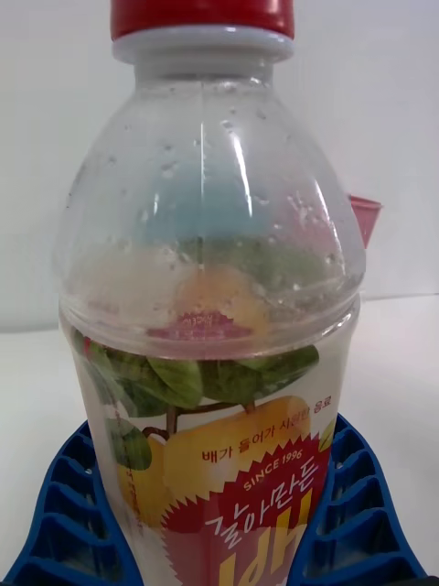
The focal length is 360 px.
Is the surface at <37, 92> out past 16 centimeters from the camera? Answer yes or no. yes
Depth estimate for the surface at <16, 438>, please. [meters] 0.315 meters
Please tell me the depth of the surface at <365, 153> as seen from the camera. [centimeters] 59.8 centimeters
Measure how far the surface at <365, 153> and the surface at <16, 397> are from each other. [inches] 24.1 inches
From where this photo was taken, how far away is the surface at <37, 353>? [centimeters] 43.0 centimeters
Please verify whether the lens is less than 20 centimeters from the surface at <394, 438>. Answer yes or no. no
